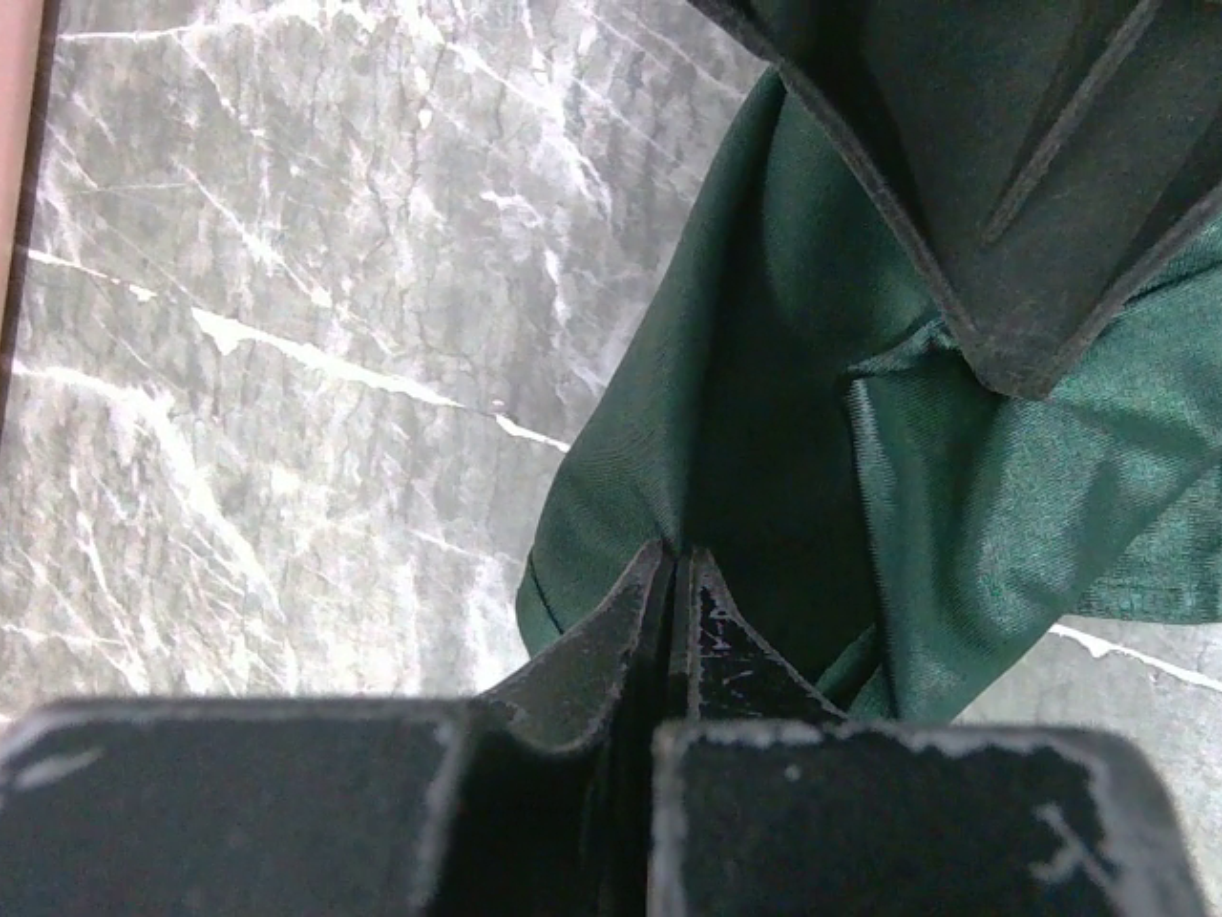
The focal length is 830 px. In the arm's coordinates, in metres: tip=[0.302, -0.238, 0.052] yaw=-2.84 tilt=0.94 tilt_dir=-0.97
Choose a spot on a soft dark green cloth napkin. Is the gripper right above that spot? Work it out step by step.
Soft dark green cloth napkin: pixel (921, 511)
Where the gripper would land: (752, 541)
Error right in the image ≈ 0.039 m
Error up in the image ≈ 0.009 m
Image right, in the arm's axes = (cos(yaw), sin(yaw)) = (cos(-2.84), sin(-2.84)) = (-0.955, -0.297)
Image up, in the arm's axes = (-sin(yaw), cos(yaw)) = (0.297, -0.955)
Move = error right * image right + error up * image up = 0.039 * (-0.955, -0.297) + 0.009 * (0.297, -0.955) = (-0.035, -0.020) m
Goal = tip + move = (0.302, -0.238) + (-0.035, -0.020) = (0.267, -0.258) m
Distance to move = sqrt((-0.035)^2 + (-0.020)^2) = 0.040 m
Lined up (within 0.02 m)? 0.040 >= 0.02, so no
